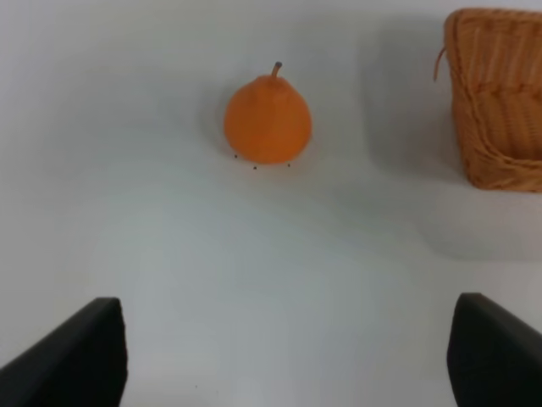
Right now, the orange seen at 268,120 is 34.3 cm from the gripper tips.
